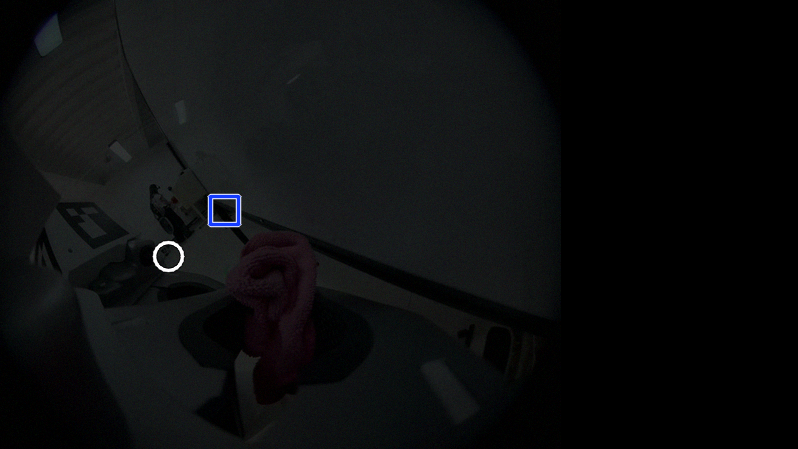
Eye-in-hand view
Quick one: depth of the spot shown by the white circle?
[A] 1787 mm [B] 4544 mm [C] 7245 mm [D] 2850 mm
[D] 2850 mm
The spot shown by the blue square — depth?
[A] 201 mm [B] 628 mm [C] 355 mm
[B] 628 mm
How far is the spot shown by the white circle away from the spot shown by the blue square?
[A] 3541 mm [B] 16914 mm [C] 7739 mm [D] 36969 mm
[A] 3541 mm
